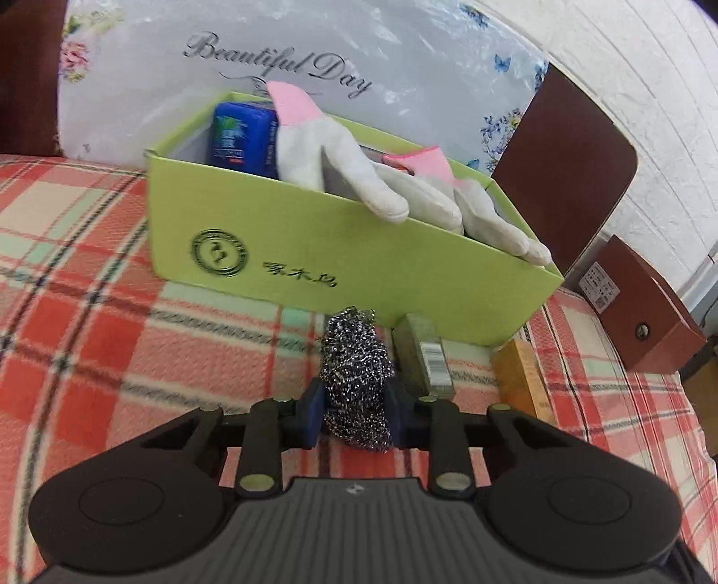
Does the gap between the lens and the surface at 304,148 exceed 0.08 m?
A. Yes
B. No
A

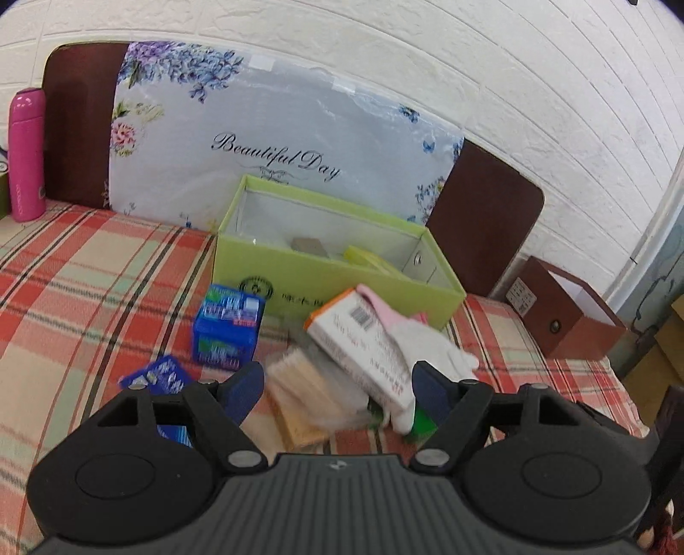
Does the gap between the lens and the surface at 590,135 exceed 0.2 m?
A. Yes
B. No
A

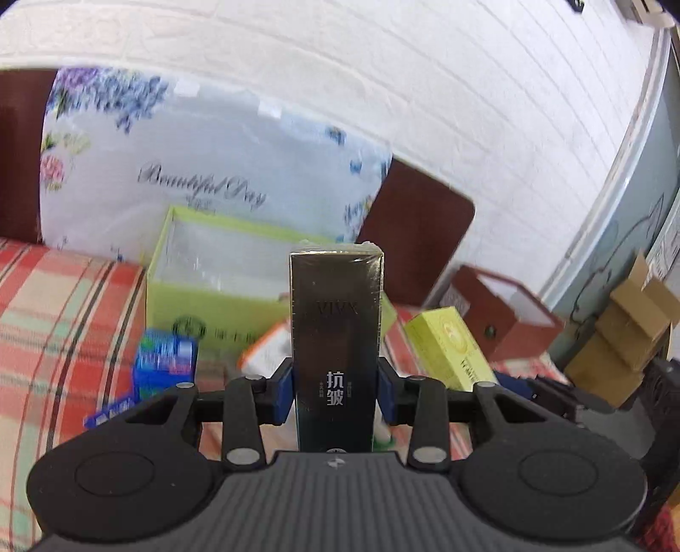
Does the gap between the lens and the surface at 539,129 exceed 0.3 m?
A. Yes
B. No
A

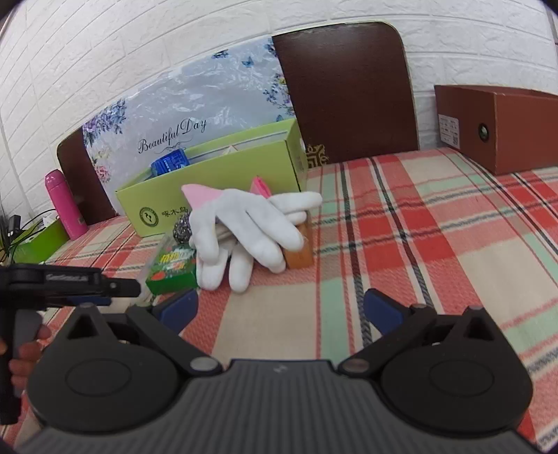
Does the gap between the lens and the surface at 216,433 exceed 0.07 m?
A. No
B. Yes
A

